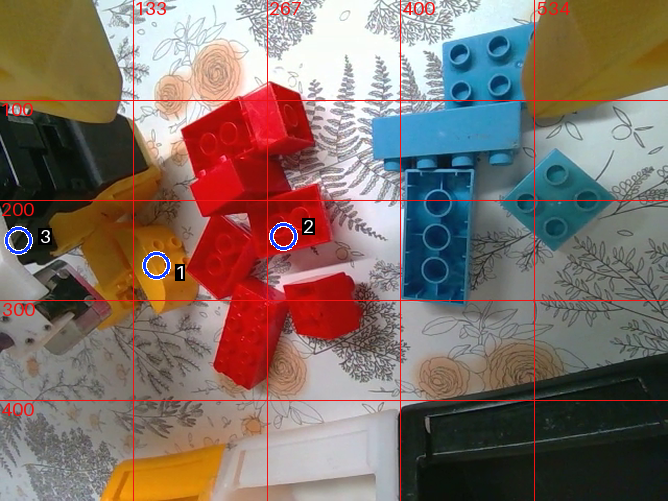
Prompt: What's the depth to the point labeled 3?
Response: Roughly 21.9 centimeters.

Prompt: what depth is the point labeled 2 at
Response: Roughly 23.0 centimeters.

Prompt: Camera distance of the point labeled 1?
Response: Roughly 26.3 centimeters.

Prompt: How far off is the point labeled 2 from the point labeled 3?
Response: Roughly 14.4 centimeters.

